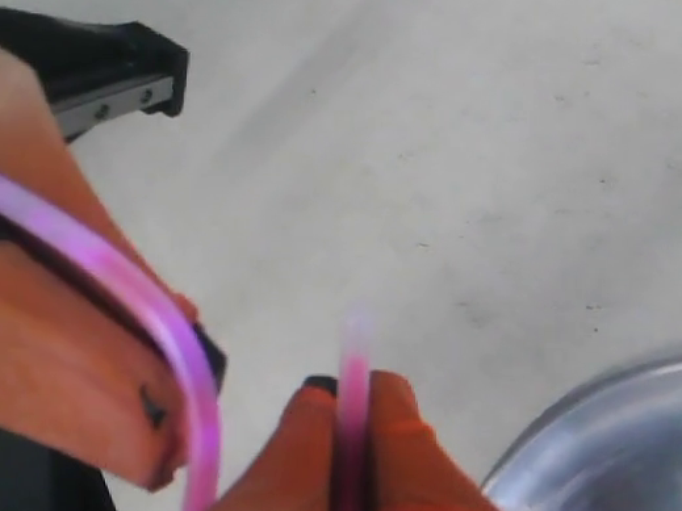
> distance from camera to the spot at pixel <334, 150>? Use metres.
0.387
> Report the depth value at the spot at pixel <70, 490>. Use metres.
0.405
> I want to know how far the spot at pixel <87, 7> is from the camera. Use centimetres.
55.9
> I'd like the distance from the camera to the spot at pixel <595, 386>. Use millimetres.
279
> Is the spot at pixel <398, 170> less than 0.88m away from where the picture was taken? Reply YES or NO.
YES
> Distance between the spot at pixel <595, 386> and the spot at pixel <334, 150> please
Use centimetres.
19.7
